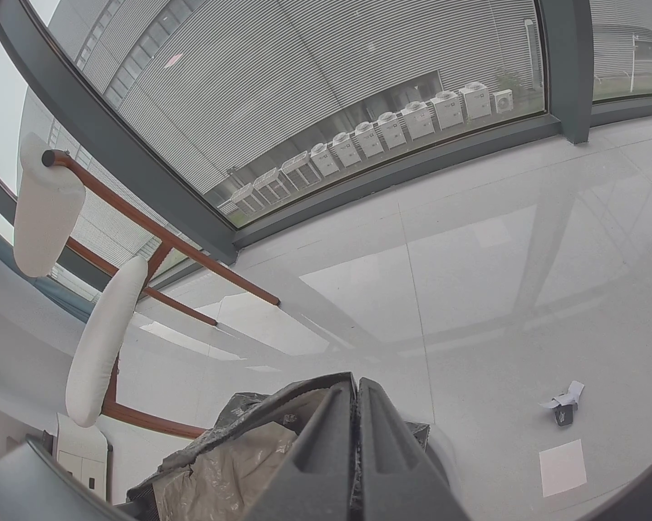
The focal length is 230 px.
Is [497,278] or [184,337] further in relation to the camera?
[184,337]

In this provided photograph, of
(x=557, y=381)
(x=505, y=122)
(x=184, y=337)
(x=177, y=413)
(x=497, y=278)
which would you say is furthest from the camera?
(x=184, y=337)

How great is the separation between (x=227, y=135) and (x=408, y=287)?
686mm

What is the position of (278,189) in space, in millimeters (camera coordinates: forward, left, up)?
(832, 174, 253)

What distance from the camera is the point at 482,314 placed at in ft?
1.31

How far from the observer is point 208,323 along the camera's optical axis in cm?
78.1

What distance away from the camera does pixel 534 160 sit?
0.49 m

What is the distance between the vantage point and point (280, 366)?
584 mm

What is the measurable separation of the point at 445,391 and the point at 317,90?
2.603 feet

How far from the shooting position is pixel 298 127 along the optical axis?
2.098 ft

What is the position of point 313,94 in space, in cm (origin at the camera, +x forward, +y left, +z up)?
(57.8, 4.4, 46.1)

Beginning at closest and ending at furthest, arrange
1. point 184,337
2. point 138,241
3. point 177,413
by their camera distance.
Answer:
1. point 177,413
2. point 184,337
3. point 138,241

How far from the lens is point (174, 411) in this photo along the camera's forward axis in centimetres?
71.8

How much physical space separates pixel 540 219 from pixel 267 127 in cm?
77.3

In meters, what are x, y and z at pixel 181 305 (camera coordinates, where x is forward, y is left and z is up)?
(0.698, 0.466, -0.143)

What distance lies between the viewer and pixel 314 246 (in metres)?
0.76

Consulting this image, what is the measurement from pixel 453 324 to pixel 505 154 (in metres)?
0.56

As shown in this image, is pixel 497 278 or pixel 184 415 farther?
pixel 184 415

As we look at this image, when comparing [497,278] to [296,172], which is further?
[296,172]

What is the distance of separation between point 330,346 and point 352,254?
0.835 feet

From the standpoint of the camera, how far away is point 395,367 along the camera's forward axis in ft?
1.43

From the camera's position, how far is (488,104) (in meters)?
0.54

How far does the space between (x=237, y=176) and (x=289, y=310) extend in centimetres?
50.1
